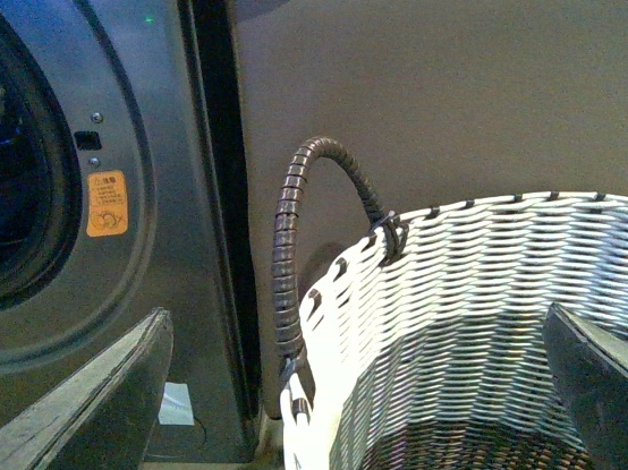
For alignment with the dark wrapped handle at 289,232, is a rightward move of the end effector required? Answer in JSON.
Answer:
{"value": false}
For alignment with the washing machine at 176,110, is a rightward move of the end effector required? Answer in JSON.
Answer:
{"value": false}
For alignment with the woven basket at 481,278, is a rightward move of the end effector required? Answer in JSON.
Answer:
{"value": true}
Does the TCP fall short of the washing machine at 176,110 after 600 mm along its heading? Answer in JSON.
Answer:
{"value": false}
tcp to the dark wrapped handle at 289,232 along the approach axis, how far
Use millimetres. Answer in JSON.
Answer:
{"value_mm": 95}
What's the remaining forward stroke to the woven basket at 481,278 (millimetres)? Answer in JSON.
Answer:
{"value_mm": 234}
